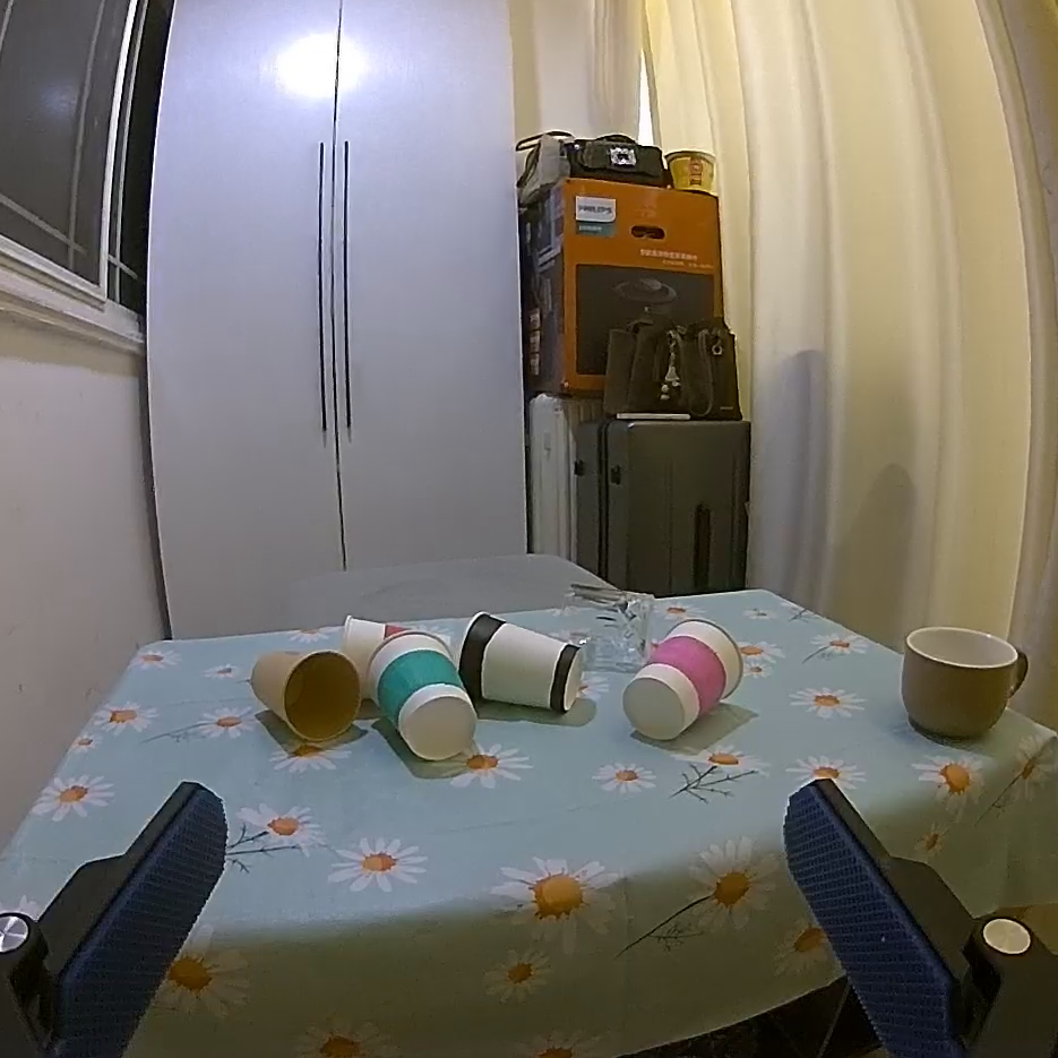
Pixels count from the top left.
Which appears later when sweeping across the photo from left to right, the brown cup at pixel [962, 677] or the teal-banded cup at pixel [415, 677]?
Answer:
the brown cup
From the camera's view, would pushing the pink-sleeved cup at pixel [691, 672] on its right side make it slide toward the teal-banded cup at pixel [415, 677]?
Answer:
yes
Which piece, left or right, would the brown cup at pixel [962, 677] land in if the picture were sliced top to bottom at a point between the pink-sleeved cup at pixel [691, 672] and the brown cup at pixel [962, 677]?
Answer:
right
